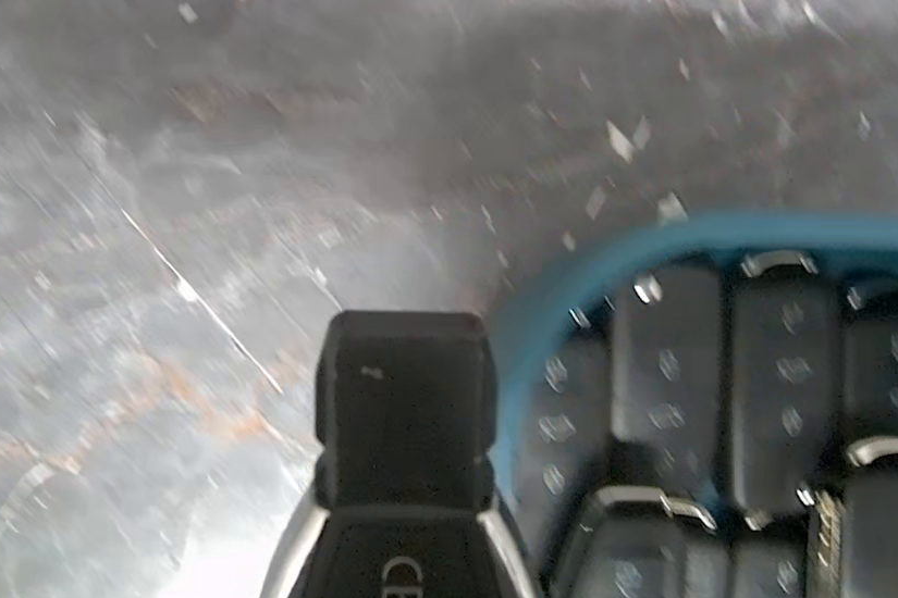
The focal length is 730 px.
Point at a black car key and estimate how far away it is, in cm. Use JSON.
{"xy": [667, 307], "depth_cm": 19.5}
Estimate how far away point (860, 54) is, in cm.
21.4
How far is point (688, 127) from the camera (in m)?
0.211
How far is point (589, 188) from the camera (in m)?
0.210
